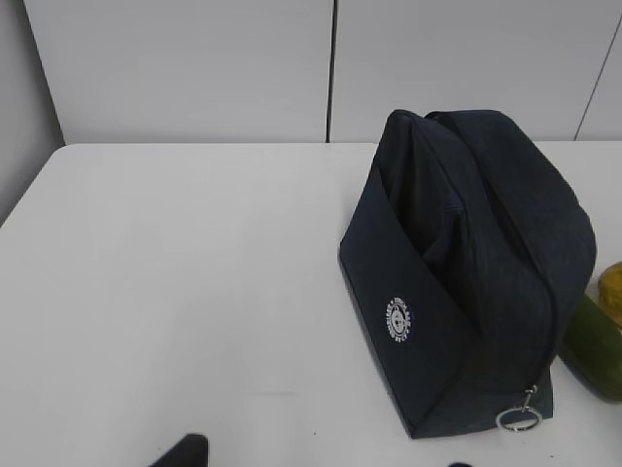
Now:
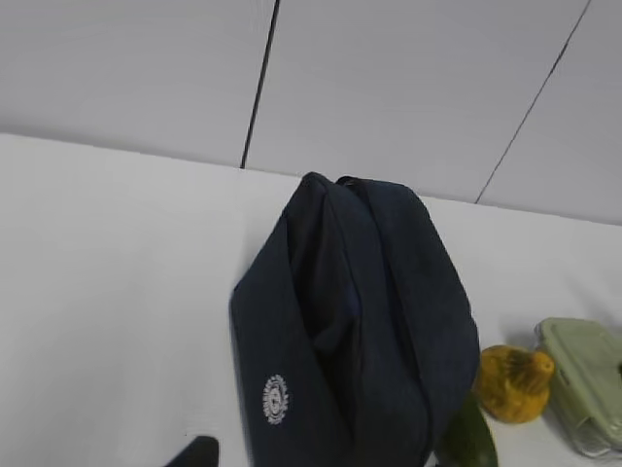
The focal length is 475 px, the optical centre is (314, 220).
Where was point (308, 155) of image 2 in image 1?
hidden
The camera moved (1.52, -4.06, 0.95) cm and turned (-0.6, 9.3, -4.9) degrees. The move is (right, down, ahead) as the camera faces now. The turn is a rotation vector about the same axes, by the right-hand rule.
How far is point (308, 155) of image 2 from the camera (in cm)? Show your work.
Same point in image 1: hidden, so can't triangulate
Depth: about 58.3 cm
